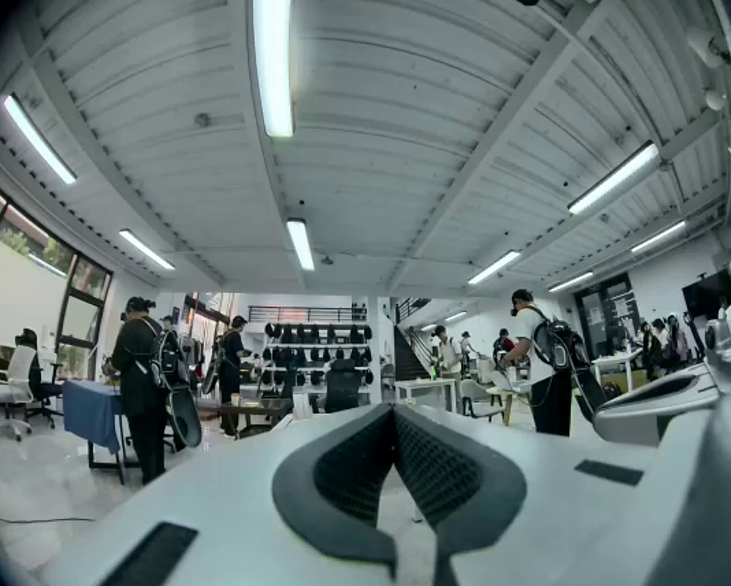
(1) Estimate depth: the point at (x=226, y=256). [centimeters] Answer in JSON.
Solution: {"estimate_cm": 347.2}
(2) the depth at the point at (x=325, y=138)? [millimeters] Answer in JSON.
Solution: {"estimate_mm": 1634}
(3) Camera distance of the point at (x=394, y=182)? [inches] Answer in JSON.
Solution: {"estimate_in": 83.6}
